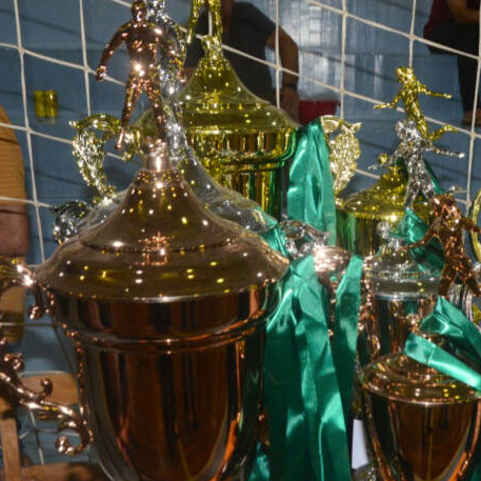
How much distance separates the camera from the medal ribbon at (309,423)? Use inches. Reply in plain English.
In camera coordinates, the medal ribbon at (309,423) has a depth of 55.5 in.
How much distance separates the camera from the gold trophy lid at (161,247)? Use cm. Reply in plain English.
Looking through the camera, the gold trophy lid at (161,247) is about 121.7 cm away.
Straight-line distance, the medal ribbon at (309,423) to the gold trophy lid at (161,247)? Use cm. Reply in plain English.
The vector from the medal ribbon at (309,423) to the gold trophy lid at (161,247) has a length of 29.3 cm.
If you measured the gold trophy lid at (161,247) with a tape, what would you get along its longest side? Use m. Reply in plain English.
The true length of the gold trophy lid at (161,247), not its pixel size, is 0.228 m.
